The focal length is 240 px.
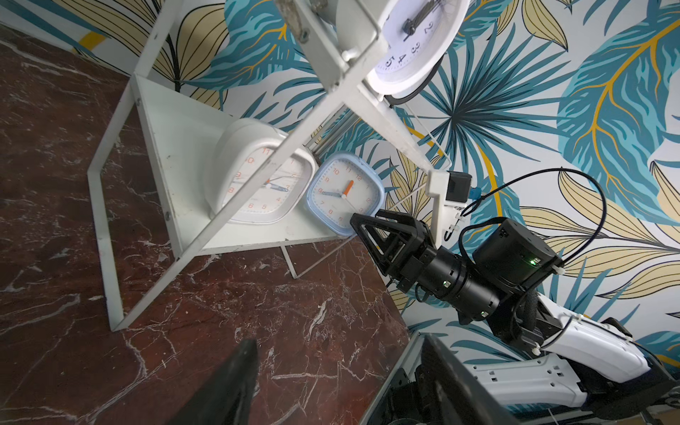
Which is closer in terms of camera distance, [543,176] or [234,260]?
[234,260]

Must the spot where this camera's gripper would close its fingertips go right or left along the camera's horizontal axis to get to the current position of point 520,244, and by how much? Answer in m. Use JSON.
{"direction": "right", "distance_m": 0.196}

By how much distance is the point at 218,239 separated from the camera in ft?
0.715

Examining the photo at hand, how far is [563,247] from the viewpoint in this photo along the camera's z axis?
607 millimetres

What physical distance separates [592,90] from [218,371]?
2.939 feet

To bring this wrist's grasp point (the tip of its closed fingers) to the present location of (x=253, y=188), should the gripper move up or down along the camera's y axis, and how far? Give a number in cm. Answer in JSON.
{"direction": "up", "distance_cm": 6.4}

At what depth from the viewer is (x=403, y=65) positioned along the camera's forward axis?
7.81 inches

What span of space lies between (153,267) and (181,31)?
441 mm

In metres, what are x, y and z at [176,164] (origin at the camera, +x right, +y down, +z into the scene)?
(-0.156, -0.043, 0.228)

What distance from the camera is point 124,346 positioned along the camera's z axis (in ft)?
0.835

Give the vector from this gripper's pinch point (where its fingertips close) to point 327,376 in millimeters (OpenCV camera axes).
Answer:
(-21, 228, 335)

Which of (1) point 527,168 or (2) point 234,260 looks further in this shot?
(1) point 527,168

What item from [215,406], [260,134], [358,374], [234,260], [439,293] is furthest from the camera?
[358,374]

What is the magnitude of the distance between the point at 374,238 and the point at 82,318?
0.326 m

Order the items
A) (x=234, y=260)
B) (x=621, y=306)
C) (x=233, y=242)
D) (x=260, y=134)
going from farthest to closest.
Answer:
(x=621, y=306), (x=234, y=260), (x=233, y=242), (x=260, y=134)

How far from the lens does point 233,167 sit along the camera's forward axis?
0.193 metres

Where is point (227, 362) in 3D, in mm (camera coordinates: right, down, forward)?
(-37, 46, 78)

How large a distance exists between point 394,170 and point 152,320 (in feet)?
2.454

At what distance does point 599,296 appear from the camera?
573mm

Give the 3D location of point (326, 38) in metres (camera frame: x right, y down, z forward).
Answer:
(-0.007, -0.088, 0.129)

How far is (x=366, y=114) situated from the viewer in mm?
156

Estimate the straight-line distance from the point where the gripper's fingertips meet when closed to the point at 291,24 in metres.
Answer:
0.160

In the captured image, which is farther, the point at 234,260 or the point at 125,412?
the point at 234,260

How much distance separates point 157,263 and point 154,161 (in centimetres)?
16.9

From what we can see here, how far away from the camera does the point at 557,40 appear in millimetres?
623

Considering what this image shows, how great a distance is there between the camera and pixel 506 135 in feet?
2.213
